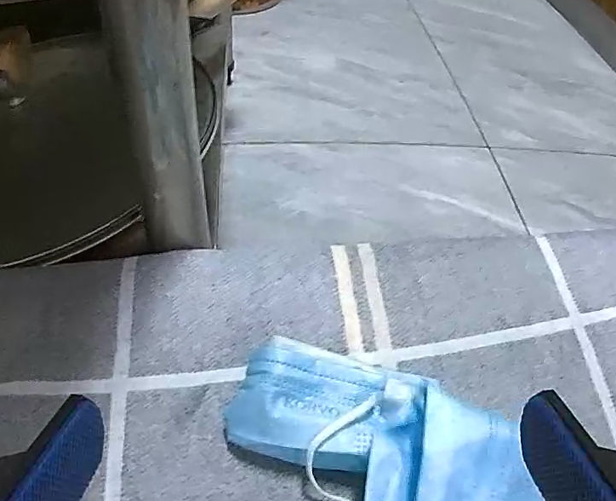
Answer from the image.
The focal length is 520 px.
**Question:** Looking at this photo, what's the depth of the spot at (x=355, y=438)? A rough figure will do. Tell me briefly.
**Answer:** About 8 inches from the camera.

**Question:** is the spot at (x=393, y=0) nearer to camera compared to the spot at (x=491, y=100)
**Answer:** no

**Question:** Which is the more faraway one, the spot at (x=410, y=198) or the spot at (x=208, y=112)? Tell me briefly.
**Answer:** The spot at (x=410, y=198), it's more distant.

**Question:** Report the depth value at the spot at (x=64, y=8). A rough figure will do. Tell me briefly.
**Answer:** It's 19 inches away.

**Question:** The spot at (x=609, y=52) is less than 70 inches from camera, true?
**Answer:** yes

